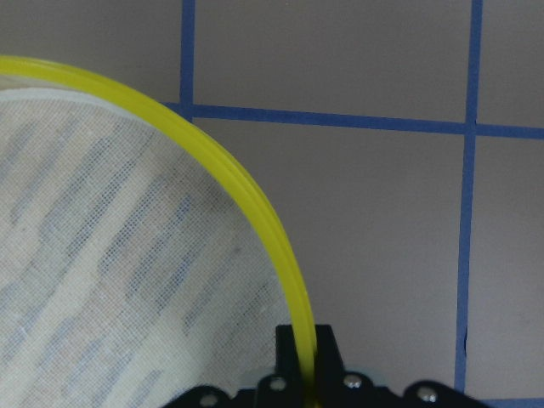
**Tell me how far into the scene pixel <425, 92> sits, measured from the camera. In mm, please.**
324 millimetres

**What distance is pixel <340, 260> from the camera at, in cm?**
32.0 centimetres

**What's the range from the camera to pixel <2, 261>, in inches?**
6.5 inches

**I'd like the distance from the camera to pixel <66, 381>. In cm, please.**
16.9 centimetres

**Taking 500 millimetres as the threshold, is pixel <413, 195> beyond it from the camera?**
nope

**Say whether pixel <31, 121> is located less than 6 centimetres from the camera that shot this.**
nope

